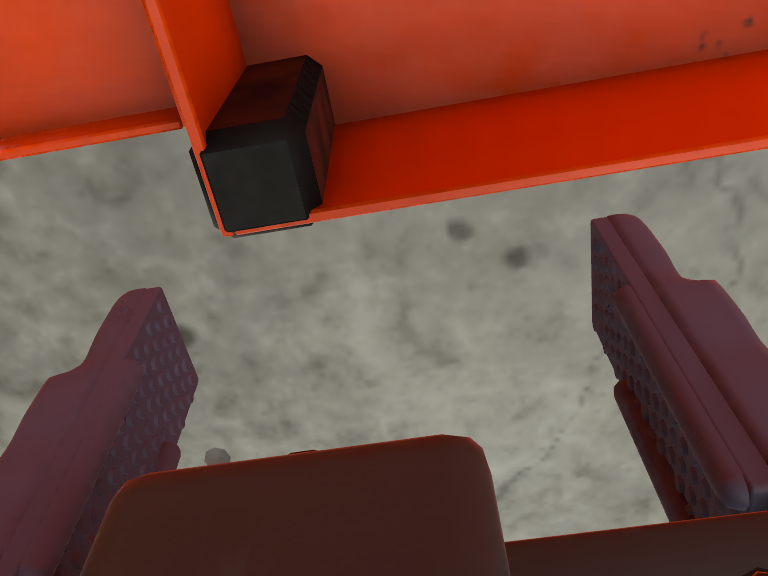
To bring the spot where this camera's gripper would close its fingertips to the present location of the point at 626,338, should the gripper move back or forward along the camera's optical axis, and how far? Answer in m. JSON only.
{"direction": "back", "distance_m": 0.026}

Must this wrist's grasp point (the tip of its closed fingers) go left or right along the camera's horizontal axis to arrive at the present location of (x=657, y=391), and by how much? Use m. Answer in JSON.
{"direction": "right", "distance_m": 0.047}

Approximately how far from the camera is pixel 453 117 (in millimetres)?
309

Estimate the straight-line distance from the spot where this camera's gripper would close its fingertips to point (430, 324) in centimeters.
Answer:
136.3

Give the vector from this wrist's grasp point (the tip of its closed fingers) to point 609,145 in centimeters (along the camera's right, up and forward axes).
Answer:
(8.4, 5.6, 9.5)

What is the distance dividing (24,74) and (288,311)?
4.075 ft

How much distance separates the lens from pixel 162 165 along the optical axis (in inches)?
51.77

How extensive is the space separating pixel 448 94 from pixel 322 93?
6.2 centimetres

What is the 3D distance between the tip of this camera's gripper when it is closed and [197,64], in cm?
13.4

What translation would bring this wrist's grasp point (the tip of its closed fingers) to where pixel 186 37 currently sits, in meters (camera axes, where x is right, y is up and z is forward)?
(-0.066, 0.089, 0.075)

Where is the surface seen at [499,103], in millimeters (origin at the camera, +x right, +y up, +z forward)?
(53, 84, 315)

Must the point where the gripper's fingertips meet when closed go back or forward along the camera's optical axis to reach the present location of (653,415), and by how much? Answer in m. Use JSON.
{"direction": "back", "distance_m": 0.038}

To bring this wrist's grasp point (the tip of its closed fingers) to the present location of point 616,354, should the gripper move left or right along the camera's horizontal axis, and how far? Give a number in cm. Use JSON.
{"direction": "right", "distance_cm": 4.8}

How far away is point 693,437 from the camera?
3.70 inches

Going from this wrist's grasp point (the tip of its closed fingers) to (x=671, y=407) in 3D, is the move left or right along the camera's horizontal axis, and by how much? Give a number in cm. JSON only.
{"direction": "right", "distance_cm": 4.3}

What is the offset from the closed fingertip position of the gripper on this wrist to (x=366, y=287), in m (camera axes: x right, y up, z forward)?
(-0.037, 0.005, 1.305)

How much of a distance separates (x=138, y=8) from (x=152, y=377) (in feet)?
0.540

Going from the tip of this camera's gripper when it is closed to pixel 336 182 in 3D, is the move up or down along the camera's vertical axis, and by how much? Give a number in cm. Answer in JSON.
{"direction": "up", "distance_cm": 4.5}

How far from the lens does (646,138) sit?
0.253 m

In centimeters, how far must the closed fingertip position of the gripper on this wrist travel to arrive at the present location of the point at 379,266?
127.9
